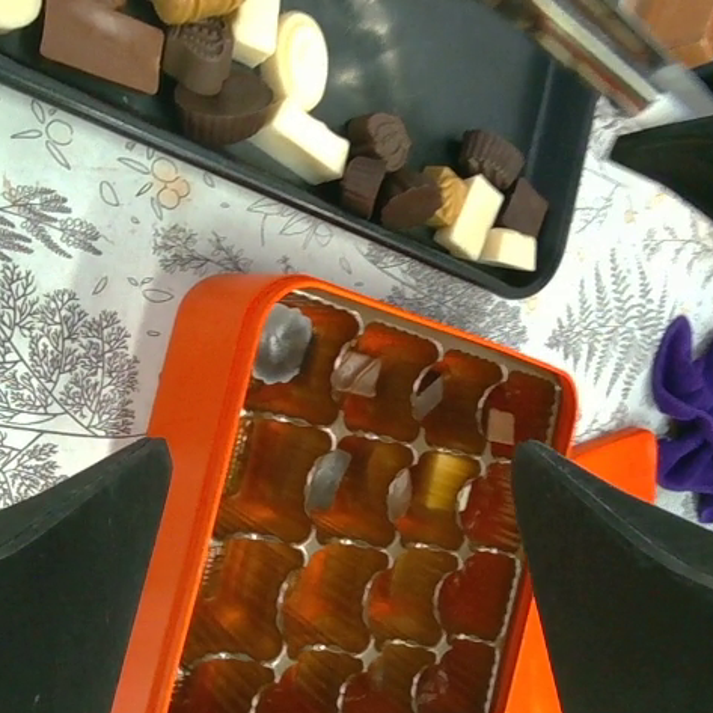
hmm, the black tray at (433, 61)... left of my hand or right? Right for the black tray at (433, 61).
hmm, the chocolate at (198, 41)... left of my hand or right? Left for the chocolate at (198, 41).
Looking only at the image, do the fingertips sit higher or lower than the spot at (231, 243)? The fingertips are lower in the image.
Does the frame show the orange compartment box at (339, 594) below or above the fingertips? The orange compartment box at (339, 594) appears below the fingertips in the frame.
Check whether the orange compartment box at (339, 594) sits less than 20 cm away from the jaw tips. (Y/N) Y
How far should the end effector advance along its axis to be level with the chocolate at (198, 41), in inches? Around 5.4 in forward.
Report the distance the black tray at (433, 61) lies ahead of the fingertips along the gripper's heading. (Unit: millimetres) Close to 225 mm.
